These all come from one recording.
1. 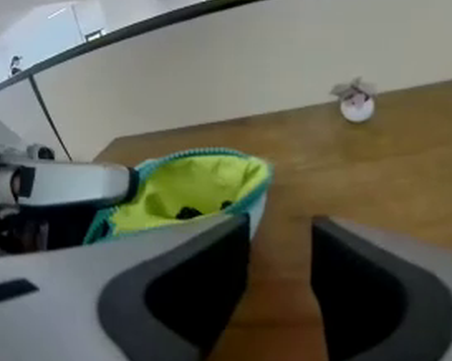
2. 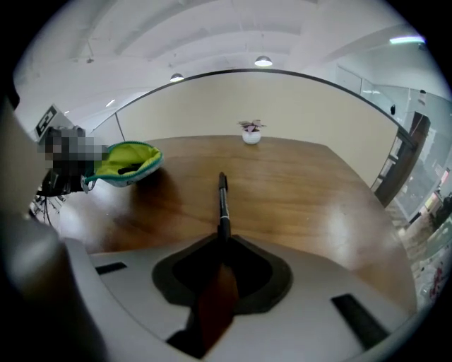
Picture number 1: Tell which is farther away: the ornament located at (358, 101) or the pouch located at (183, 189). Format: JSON {"value": "ornament"}
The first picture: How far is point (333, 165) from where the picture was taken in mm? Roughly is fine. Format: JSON {"value_mm": 361}
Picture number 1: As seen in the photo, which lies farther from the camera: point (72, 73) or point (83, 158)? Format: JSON {"value": "point (83, 158)"}
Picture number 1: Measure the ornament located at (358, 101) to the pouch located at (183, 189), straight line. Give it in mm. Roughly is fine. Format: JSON {"value_mm": 345}
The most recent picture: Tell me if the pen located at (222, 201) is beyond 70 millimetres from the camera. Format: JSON {"value": true}
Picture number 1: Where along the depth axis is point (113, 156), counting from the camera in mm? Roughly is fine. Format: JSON {"value_mm": 639}
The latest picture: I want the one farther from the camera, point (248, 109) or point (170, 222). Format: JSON {"value": "point (248, 109)"}
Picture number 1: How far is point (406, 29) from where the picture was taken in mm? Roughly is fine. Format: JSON {"value_mm": 356}
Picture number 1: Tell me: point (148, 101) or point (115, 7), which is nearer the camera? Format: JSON {"value": "point (148, 101)"}
